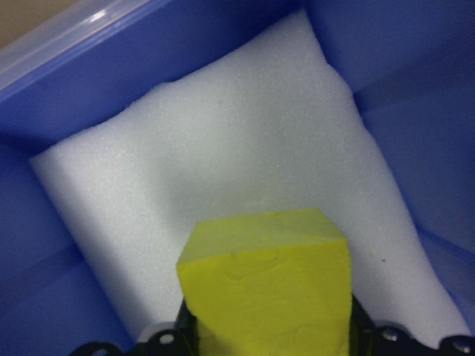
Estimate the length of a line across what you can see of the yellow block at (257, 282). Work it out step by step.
Physical size ≈ 5.8 cm
Edge pixels: (180, 282), (351, 282)
Size in the image = 351 - 180 = 171 px
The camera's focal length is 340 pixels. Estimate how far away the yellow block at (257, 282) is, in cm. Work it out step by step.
Depth = focal length · physical size / size in the image = 340 · 5.8 / 171 = 11.5 cm
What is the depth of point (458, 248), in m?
0.150
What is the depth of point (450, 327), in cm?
19.0
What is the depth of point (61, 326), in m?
0.158
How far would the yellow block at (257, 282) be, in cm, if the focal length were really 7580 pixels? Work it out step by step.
Depth = focal length · physical size / size in the image = 7580 · 5.8 / 171 = 257.1 cm
